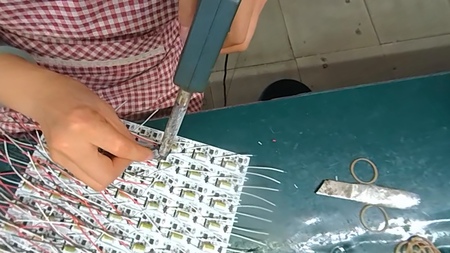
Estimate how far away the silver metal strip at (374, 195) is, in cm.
26.9
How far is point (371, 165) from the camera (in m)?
0.274
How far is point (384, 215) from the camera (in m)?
0.263
